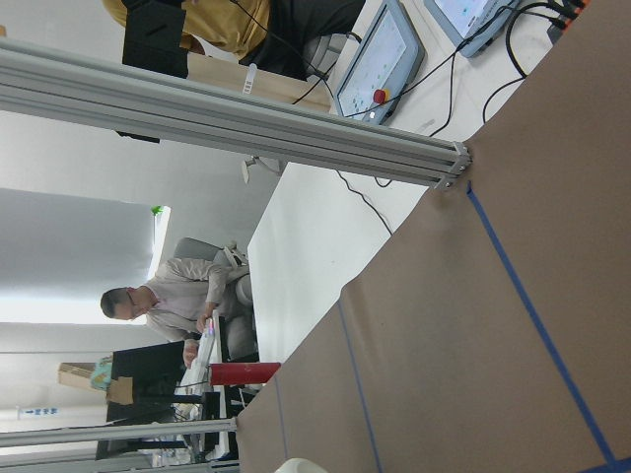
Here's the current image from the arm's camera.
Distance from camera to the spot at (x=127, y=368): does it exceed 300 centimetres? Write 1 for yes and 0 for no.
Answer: 0
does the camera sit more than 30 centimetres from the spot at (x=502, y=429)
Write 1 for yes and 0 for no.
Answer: 1
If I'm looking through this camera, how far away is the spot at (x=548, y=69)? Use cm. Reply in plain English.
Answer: In this image, the depth of the spot at (x=548, y=69) is roughly 51.3 centimetres.
